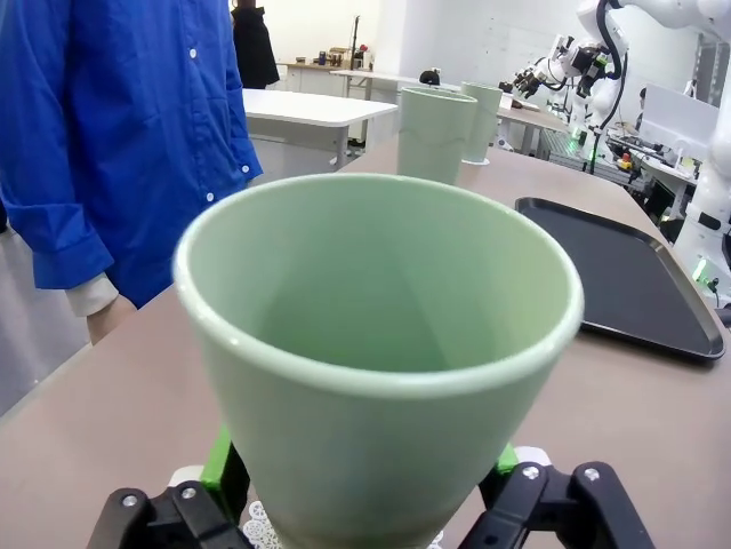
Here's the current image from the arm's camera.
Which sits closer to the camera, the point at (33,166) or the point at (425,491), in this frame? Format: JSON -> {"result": "point at (425,491)"}
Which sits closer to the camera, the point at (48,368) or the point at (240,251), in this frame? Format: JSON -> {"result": "point at (240,251)"}
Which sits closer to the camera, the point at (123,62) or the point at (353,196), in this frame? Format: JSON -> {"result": "point at (353,196)"}
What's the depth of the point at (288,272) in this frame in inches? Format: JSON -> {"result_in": 4.7}
